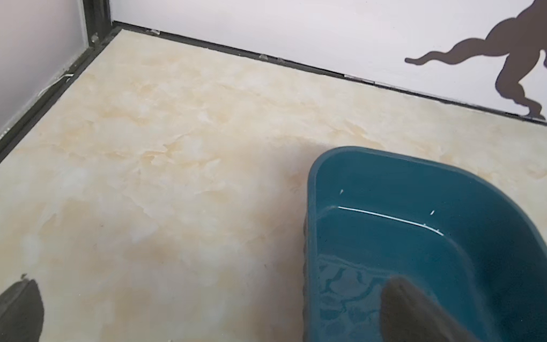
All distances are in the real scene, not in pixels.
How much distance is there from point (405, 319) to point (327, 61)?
0.473m

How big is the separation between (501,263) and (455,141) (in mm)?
173

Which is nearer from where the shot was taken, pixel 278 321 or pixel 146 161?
pixel 278 321

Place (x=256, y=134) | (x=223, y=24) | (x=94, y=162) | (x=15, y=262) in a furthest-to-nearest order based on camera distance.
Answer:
(x=223, y=24)
(x=256, y=134)
(x=94, y=162)
(x=15, y=262)

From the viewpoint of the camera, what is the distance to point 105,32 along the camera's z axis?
49.1 cm

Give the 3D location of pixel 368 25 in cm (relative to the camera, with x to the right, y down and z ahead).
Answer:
(12.5, -18.6, 49.7)

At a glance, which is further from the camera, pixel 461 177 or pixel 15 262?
pixel 461 177

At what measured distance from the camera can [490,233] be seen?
331 mm

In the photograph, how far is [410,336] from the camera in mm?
98

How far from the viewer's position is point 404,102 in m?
0.493

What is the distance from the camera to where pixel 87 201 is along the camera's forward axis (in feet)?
0.961

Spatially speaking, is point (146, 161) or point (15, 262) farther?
point (146, 161)

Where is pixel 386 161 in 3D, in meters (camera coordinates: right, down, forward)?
(0.089, -0.011, 0.323)

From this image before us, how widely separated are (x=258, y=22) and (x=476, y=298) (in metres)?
0.374

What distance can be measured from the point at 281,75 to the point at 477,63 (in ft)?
0.853

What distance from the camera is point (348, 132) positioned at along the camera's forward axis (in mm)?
429

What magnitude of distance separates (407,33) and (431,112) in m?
0.103

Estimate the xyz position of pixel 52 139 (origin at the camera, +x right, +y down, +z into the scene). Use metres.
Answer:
(-0.218, -0.027, 0.323)

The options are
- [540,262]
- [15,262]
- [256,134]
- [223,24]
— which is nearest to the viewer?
[15,262]

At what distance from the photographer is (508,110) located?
1.839ft

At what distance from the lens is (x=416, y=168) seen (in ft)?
1.078

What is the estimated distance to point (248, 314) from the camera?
27.6 cm
